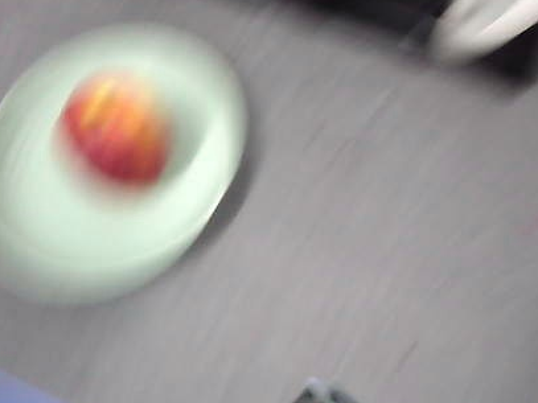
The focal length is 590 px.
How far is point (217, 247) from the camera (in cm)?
45.3
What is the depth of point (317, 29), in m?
0.52
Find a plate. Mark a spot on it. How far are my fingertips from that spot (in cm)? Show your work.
Where the fingertips would meet: at (323, 401), depth ≈ 13.4 cm
Plate: at (37, 235), depth ≈ 46.3 cm
Ahead = object depth - fingertip depth = 46.3 - 13.4 = 32.9 cm
Right of the fingertips ≈ -22.1 cm
Down from the fingertips ≈ -6.5 cm
Straight-line distance = sqrt(ahead^2 + right^2 + down^2) = sqrt(32.9^2 + (-22.1)^2 + (-6.5)^2) = 40.2 cm
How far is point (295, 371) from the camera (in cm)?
41.7
